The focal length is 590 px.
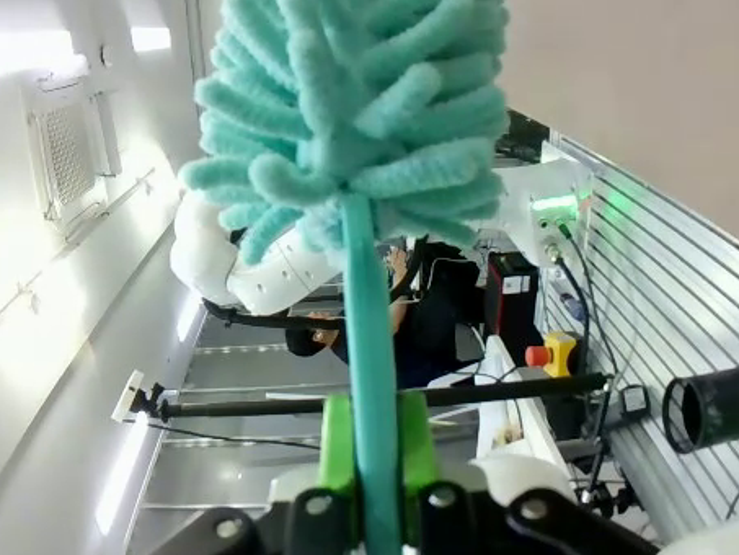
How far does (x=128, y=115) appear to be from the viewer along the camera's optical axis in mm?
3925

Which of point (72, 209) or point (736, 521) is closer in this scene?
point (736, 521)

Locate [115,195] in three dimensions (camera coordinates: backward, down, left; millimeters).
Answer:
(-3623, -546, 1689)

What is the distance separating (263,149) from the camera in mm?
148

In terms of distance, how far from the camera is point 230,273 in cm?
99.5

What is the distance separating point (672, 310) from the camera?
70.7cm

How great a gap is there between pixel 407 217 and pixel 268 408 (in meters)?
0.572

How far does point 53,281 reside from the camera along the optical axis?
2.707m

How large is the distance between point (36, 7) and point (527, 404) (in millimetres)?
3056

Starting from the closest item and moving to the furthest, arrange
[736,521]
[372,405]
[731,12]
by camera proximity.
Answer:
[372,405] < [736,521] < [731,12]

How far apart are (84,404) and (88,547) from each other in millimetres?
792

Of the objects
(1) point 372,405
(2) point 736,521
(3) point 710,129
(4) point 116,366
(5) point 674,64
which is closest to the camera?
(1) point 372,405

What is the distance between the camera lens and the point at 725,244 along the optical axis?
586 millimetres

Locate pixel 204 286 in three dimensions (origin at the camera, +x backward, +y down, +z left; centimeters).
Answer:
(-99.0, 1.6, 28.5)

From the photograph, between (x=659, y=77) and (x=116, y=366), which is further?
(x=116, y=366)

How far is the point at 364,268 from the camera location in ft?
0.445

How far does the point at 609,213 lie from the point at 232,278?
0.636m

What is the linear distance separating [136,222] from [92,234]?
742 millimetres

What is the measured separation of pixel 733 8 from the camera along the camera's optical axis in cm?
33.6

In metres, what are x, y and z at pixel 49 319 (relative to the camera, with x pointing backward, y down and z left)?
(-2.637, 0.213, 1.599)

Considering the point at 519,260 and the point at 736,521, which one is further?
the point at 519,260

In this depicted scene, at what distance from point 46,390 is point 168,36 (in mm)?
3716

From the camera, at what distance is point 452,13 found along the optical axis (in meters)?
0.131
